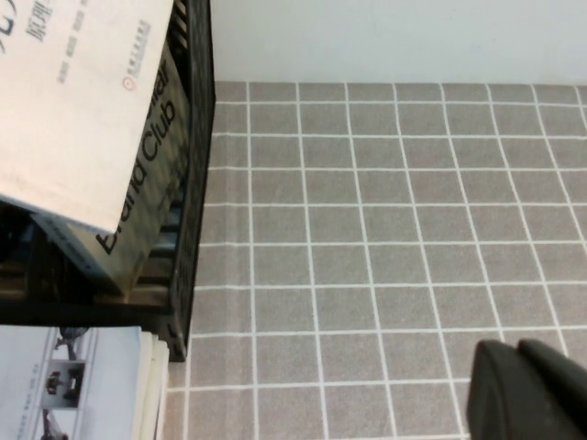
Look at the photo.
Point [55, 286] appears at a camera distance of 35.1 cm.
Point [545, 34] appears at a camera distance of 54.5 cm.
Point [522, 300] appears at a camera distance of 46.1 cm.
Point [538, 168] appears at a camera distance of 53.7 cm.
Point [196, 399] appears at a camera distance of 39.4 cm.
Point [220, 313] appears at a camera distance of 43.0 cm.
